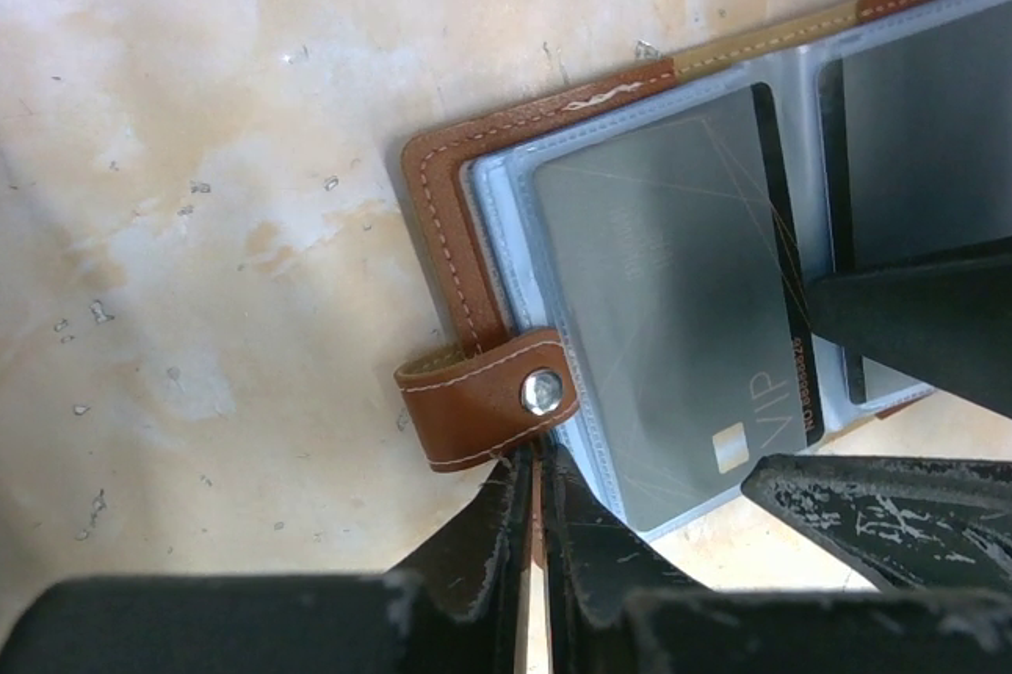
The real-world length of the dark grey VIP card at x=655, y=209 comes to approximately 8 cm.
